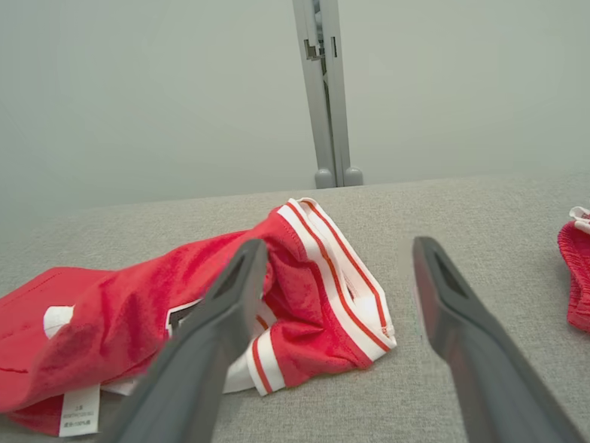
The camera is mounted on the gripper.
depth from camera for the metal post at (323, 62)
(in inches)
~28.0 in

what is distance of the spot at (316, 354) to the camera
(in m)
~0.237 m

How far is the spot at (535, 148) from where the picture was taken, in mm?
~711 mm

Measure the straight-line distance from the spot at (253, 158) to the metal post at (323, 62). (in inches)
~10.1 in

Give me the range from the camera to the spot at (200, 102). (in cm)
~78.6 cm

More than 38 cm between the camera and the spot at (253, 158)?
yes

